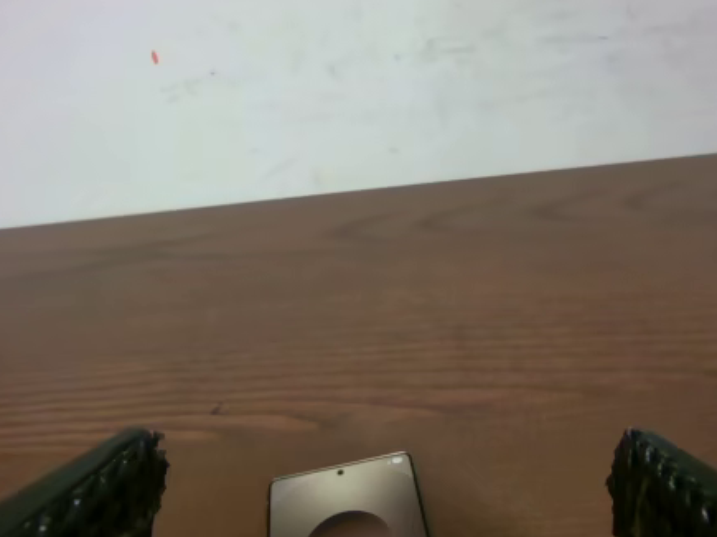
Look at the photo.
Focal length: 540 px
Q1. gripper to the phone at (345, 514): go left or go right?
A1. Left

Q2. Give the along-axis distance from the fingertip plane to the phone at (345, 514). Roughly is fine.
A2. 11 centimeters

Q3. How far above or below the gripper's pointing line is the phone at (345, 514) in the wrist camera image? Roughly is fine.
A3. 15 centimeters down

